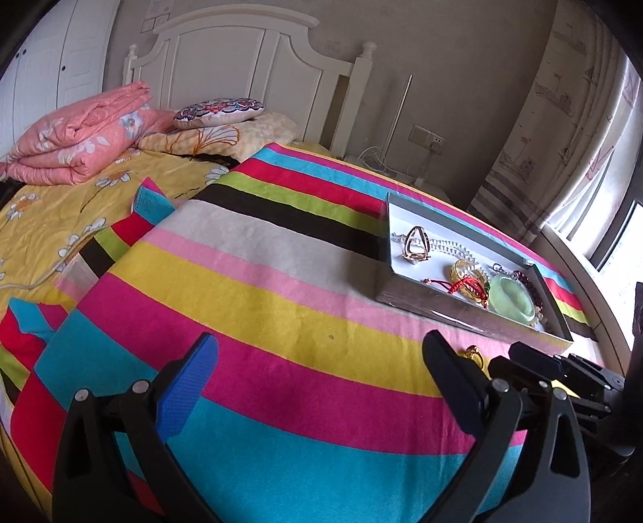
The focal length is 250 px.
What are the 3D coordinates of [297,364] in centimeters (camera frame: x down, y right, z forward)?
(6.1, -1.4, 14.3)

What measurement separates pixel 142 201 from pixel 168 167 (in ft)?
1.130

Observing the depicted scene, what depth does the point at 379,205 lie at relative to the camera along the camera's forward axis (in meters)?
0.345

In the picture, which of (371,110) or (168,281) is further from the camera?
(371,110)

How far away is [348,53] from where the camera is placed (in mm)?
784

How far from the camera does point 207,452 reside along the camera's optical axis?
90mm

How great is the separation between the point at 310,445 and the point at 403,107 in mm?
1186

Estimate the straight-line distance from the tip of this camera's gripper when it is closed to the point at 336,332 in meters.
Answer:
0.041

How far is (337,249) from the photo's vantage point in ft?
0.783

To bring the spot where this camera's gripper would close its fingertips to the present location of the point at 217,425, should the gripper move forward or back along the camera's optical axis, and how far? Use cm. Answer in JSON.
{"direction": "back", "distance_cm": 2.8}

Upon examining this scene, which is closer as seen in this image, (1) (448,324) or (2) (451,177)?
(1) (448,324)

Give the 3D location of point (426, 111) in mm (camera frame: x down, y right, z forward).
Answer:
(-689, 478, 882)

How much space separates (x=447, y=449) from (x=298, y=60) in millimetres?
1261

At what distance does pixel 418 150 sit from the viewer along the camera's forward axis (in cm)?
100.4

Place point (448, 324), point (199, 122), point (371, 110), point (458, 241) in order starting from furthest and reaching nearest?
point (371, 110), point (199, 122), point (458, 241), point (448, 324)

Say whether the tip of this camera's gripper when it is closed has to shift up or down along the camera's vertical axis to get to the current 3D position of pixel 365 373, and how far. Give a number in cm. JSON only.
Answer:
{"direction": "down", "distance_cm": 3.6}

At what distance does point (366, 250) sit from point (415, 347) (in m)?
0.112

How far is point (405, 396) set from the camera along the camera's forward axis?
5.52 inches

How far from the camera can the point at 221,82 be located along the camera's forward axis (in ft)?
3.005

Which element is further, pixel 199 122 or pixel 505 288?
pixel 199 122

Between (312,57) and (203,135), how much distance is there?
23.46 inches

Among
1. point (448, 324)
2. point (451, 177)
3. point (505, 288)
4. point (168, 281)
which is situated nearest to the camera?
point (168, 281)

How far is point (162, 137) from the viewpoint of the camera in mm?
708

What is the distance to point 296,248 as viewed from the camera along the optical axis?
0.737 ft

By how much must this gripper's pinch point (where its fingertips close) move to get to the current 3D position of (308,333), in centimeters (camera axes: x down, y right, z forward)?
(1.1, -0.8, 3.2)

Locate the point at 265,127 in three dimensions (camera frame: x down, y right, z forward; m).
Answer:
(-0.525, -0.211, 0.827)

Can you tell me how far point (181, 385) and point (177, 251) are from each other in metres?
0.144
